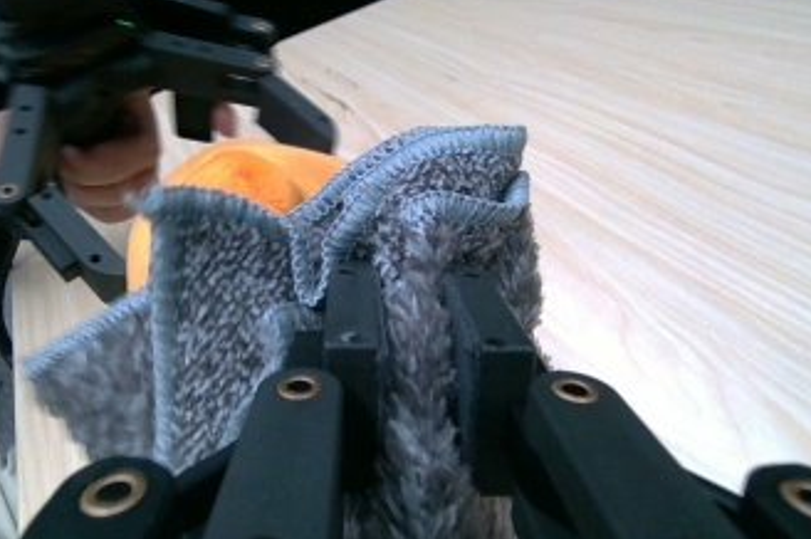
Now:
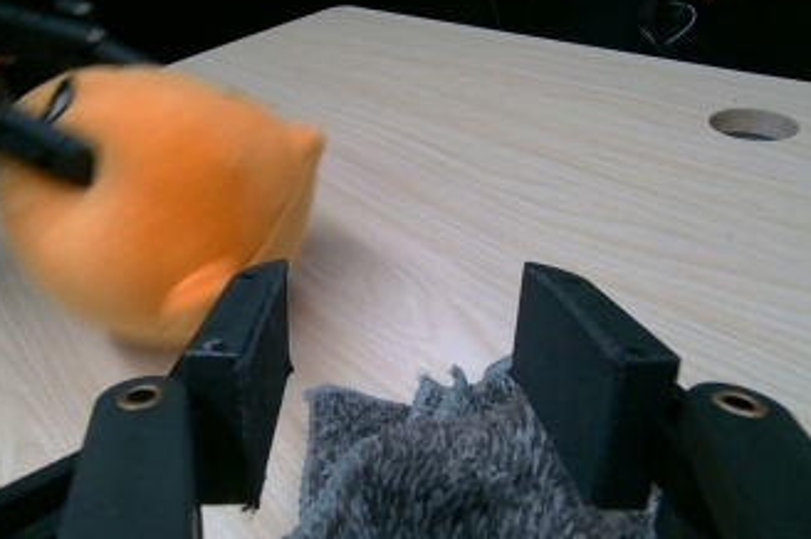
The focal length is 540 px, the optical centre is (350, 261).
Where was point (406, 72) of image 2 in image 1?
[619, 38]
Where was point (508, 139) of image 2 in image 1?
[794, 139]
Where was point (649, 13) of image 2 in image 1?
out of view
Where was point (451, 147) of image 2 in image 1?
[707, 147]
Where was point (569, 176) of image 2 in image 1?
out of view
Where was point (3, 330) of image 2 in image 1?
hidden
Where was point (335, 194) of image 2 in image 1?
[553, 206]
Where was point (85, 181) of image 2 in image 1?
moved
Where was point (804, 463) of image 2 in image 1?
on the gripper
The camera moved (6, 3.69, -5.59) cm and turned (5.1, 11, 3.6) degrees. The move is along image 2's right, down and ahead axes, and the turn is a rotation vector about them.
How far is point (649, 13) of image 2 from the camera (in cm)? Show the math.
Same point in image 1: out of view, so can't triangulate
Depth ≈ 153.7 cm
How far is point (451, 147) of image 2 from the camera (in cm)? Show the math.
Same point in image 1: (707, 147)
Lens distortion: small
With the camera's turn undone = (707, 147) rotated by (-5.1, -11, -3.6) degrees = (564, 188)
Shift in x = 564 − 451 = 113 px
Pixels from centre = 564 − 350 = 214 px
Depth = (focal length × move right − pixels from centre × move ahead) / shift = (540 × 6 − 214 × (-5.59)) / 113 = (3240 − (-1196.26)) / 113 = 4436.26 / 113 = 39.3 cm
